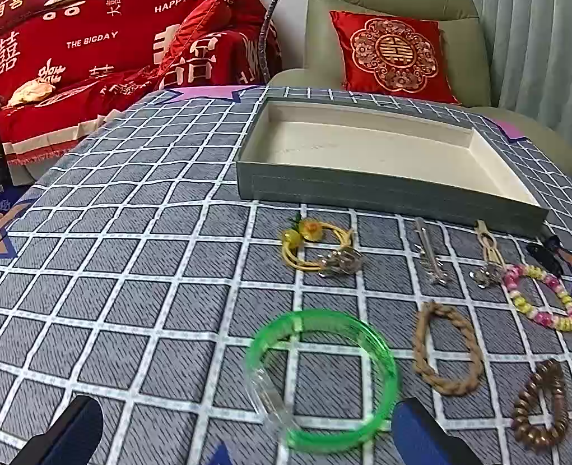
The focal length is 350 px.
Operator: distance camera point [100, 233]
Use mm. Leave out the unit.
Robot: 254
Operator: nearer the camera? point [51, 248] or point [162, 376]
Robot: point [162, 376]
Operator: How far away from the viewer does point [324, 348] sit? Use mm. Leave out the unit.
Robot: 178
Operator: how much deeper in the frame is point [122, 118] than point [251, 234]
Use mm. Leave out the unit.
Robot: 243
Operator: What is the distance between the camera and point [177, 284]? Use mm. Leave out the unit.
Robot: 212
